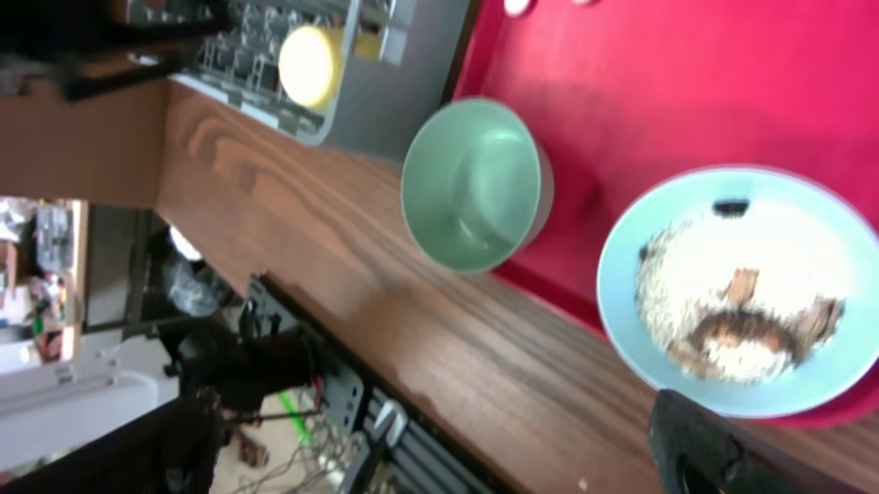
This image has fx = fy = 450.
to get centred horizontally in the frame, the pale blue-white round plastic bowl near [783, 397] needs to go left.
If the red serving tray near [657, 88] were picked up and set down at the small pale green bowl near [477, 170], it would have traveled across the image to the left.
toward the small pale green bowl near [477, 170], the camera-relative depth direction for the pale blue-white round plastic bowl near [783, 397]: farther
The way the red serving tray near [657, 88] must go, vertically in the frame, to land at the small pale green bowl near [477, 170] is down.
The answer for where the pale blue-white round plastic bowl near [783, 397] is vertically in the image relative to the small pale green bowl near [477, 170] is down.
